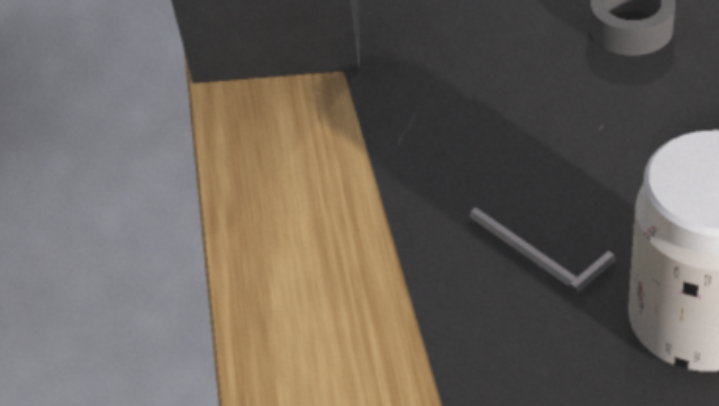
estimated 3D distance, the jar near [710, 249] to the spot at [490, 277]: 13.8 cm
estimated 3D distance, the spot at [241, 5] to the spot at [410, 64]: 10.4 cm
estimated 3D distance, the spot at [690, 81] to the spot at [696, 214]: 21.1 cm
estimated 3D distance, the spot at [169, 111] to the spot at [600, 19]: 149.9 cm
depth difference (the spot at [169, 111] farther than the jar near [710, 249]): 163.6 cm
